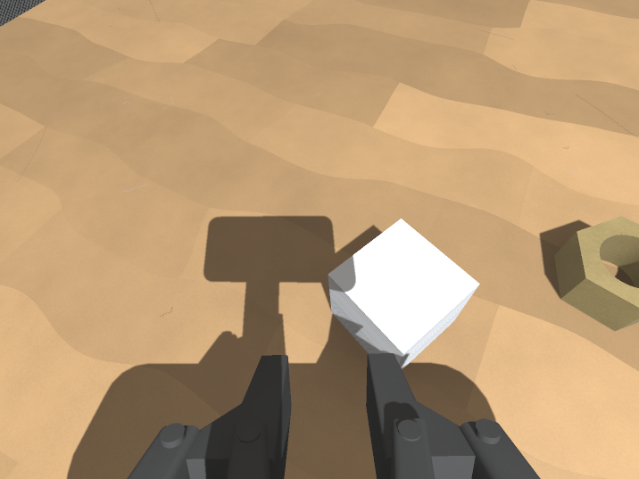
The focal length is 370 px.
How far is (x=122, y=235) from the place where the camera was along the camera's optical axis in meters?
0.194

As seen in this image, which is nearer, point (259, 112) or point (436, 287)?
point (436, 287)

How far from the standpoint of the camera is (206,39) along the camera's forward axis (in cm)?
29.4

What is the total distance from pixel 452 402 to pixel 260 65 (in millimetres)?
249

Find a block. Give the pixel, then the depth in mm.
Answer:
(398, 293), 126 mm

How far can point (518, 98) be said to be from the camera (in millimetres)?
232

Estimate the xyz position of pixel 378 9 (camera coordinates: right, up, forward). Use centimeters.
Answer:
(4.9, 18.9, 30.2)

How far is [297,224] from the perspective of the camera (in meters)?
0.191

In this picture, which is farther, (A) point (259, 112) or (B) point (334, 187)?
(A) point (259, 112)

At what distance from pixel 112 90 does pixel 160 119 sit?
0.055 metres

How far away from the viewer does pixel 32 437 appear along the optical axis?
144 mm

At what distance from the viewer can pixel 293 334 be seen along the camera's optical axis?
159mm

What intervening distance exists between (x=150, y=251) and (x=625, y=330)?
21.8cm

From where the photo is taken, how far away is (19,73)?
11.22 inches

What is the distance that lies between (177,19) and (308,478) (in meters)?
0.351

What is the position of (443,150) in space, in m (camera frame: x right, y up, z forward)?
(0.071, 0.052, 0.212)

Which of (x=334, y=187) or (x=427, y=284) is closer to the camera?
(x=427, y=284)

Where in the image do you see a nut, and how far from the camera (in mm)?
(594, 280), 142 mm

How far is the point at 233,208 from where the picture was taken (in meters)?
0.199
